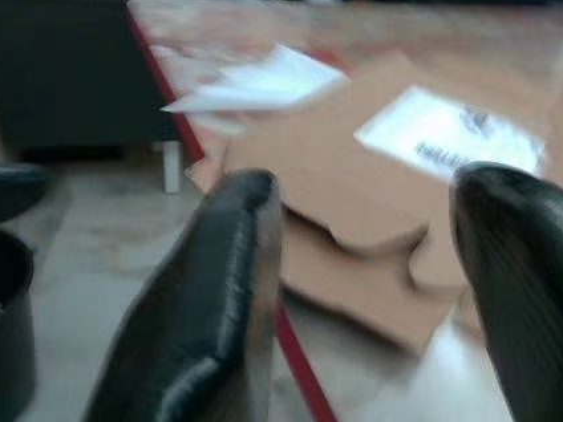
For pixel 414,272 versus pixel 470,140, closer to the camera is pixel 414,272.
Along the camera's viewing axis, pixel 332,194 is 24.0cm out.
In camera coordinates, pixel 283,86 has a depth of 38.4cm.
Pixel 525,114 sits 34.5cm from the camera.
From the look of it, pixel 239,85 is 38.5cm from the camera.
The camera sees pixel 391,392 at a depth of 17.0cm.
